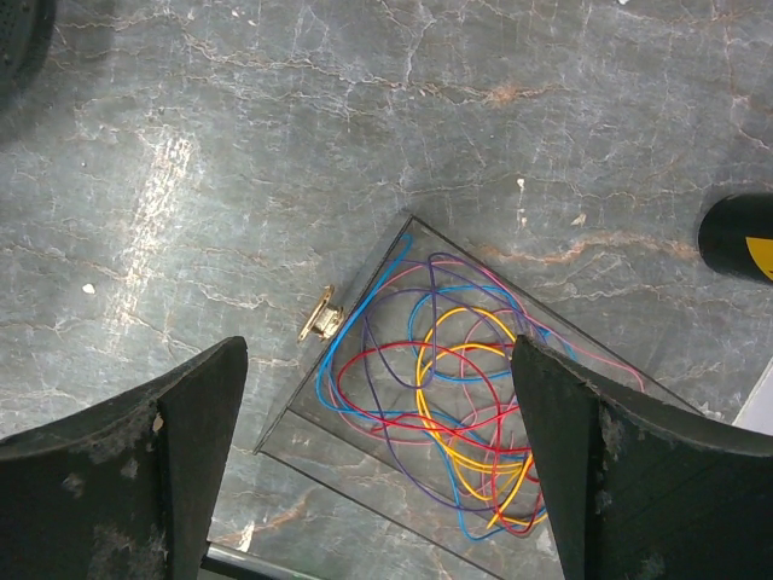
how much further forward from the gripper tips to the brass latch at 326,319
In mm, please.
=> approx. 84mm
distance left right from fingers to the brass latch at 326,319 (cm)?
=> left by 3.1cm
